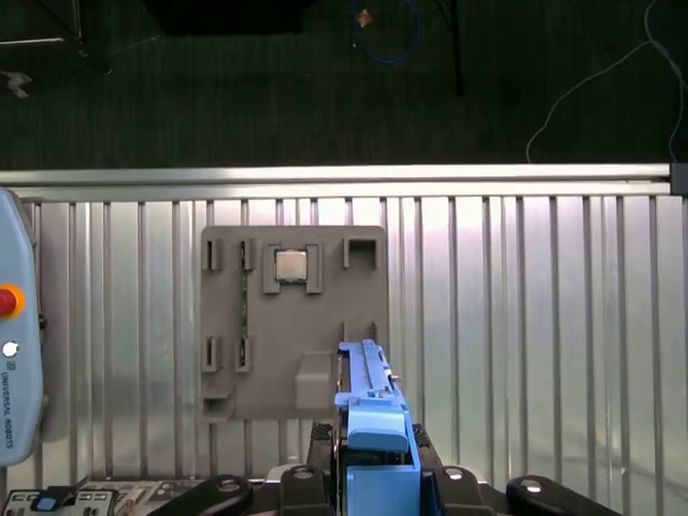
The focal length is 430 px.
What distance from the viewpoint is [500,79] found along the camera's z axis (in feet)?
4.329

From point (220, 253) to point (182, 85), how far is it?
1.053 metres

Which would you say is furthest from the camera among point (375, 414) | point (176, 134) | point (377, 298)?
point (176, 134)

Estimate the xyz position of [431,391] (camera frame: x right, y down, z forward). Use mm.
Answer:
(101, 148, 488)

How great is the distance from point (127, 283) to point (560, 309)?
1.642 ft

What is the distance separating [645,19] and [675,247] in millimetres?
1269

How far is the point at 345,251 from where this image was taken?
0.442 metres

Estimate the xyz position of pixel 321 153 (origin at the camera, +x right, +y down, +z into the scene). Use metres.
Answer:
(-0.068, -0.337, 1.306)

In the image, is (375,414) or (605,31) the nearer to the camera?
(375,414)

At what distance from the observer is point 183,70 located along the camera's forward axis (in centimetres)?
130.1

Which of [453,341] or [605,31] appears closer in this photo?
[453,341]

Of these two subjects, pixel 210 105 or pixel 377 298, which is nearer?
pixel 377 298

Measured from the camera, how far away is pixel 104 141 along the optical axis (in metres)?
1.293

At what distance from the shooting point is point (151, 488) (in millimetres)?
449

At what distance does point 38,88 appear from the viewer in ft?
4.229

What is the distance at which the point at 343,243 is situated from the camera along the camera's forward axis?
1.568 feet

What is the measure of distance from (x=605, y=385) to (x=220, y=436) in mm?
450

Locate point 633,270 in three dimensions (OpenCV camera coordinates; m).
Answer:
(0.340, 0.009, 0.494)

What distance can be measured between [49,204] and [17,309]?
12.3cm

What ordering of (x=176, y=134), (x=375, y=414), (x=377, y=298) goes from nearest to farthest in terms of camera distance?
(x=375, y=414) < (x=377, y=298) < (x=176, y=134)

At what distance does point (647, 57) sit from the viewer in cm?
133.8

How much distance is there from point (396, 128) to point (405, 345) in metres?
0.972

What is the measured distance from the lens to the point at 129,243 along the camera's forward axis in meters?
0.483
